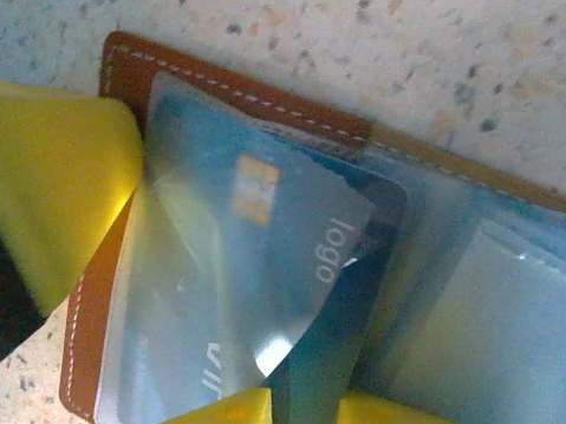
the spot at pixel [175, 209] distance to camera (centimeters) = 9
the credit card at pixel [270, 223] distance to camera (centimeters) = 8
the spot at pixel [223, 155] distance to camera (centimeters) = 9
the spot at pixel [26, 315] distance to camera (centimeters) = 7
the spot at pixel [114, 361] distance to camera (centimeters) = 12
